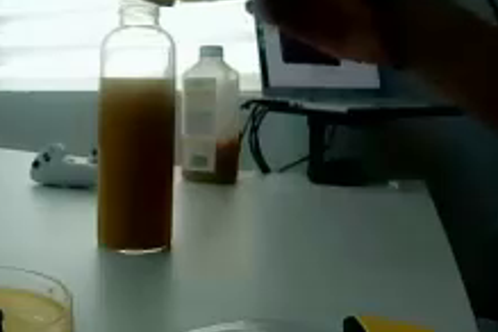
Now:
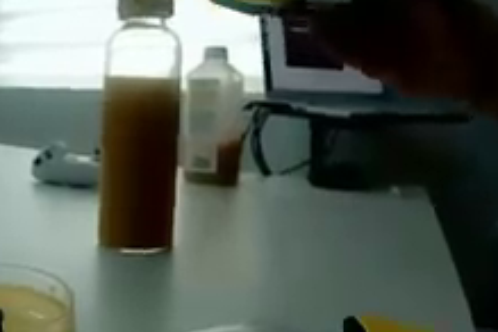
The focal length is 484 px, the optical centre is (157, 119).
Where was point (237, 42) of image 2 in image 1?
[232, 40]
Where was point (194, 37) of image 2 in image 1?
[188, 37]
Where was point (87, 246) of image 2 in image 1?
[86, 247]
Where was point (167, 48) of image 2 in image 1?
[161, 49]
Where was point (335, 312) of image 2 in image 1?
[335, 311]
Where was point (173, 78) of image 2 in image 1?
[168, 78]
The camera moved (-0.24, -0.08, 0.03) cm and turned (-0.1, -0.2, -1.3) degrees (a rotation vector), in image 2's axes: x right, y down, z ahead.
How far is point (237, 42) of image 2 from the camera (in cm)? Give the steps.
Same point in image 1: (232, 40)
Lens distortion: small
With the camera's turn undone = (232, 40) rotated by (0.1, 0.2, 1.3) degrees = (236, 41)
Disparity in x = 236 - 237 = -1 px, too small to triangulate
Depth ≈ 138.5 cm
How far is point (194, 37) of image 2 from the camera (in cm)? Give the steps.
Same point in image 1: (188, 37)
Lens distortion: small
With the camera's turn undone = (188, 37) rotated by (0.1, 0.2, 1.3) degrees = (192, 37)
Disparity in x = 192 - 194 = -2 px, too small to triangulate
Depth ≈ 144.8 cm
